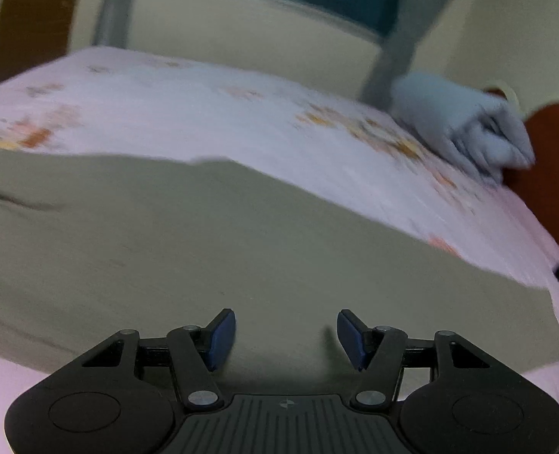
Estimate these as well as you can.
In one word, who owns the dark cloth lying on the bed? Unknown
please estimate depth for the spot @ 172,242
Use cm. 19.7
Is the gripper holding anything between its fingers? No, the gripper's two black fingers are apart with nothing gripped between them.
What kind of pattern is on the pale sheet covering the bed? The pale sheet has scattered orange and pinkish patches that look like a floral print.
